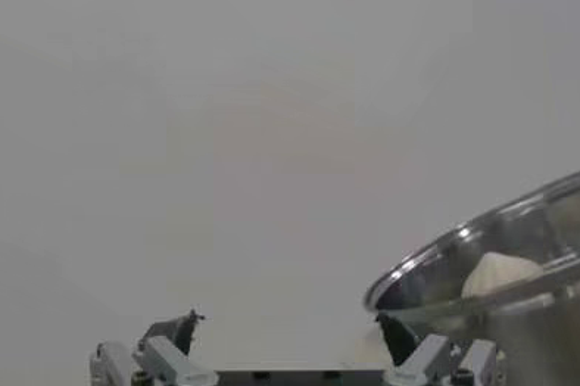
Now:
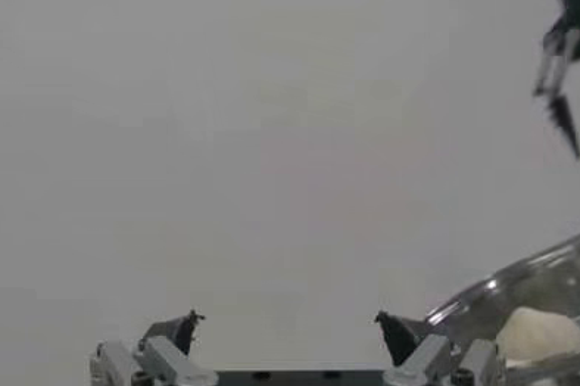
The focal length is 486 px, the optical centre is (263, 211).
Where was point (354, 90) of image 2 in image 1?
[335, 46]
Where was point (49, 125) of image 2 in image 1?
[24, 78]
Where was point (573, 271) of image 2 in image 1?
[543, 221]
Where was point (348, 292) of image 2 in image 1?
[326, 247]
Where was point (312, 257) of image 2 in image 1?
[292, 212]
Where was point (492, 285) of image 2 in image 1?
[464, 233]
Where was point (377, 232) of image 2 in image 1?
[356, 188]
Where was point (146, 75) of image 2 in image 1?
[124, 28]
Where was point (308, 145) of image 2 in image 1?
[288, 101]
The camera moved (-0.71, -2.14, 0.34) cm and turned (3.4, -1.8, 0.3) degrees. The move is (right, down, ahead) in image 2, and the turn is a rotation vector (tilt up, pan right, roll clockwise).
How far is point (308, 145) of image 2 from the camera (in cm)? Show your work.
Same point in image 1: (288, 101)
Lens distortion: small
Corrected for the turn = (288, 101) rotated by (-3.4, 1.8, -0.3) degrees = (302, 131)
Disparity in y = 131 − 145 = -14 px
Pixels from centre = 131 − 211 = -80 px
Depth = (focal length × move down − pixels from centre × move ahead) / disparity = (486 × (-2.14) − (-80) × 0.34) / (-14) = (-1040.04 − (-27.2)) / (-14) = -1012.84 / (-14) = 72.3 cm
